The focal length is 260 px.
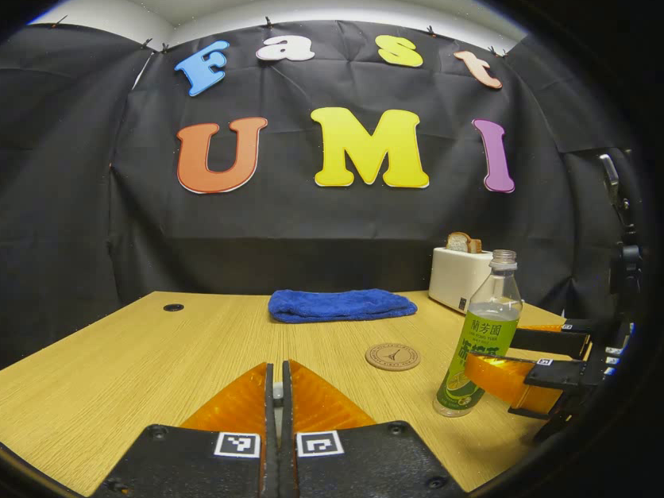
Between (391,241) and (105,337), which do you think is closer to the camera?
(105,337)

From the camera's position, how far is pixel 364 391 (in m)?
0.272

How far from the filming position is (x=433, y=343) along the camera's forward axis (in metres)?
0.405

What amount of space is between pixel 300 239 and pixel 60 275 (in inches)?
29.49

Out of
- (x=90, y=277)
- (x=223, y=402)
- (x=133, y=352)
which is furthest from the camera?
(x=90, y=277)

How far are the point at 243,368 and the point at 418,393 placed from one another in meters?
0.242

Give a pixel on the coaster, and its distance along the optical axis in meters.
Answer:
[392,357], 0.354 meters

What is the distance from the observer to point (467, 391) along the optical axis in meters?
0.184

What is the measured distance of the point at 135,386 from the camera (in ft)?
0.663

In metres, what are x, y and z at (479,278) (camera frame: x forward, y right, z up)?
(0.501, 0.338, -0.068)

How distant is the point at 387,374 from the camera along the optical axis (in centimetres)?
31.0

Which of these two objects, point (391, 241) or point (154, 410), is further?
point (391, 241)

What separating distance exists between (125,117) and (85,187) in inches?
14.95

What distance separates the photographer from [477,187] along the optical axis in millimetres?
714

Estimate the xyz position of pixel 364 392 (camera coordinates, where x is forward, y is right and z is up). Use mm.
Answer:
(268, 52, -199)

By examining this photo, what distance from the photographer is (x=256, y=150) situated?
699mm

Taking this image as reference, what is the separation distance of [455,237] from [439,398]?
51.7cm

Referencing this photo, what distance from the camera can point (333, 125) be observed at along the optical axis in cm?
70.1
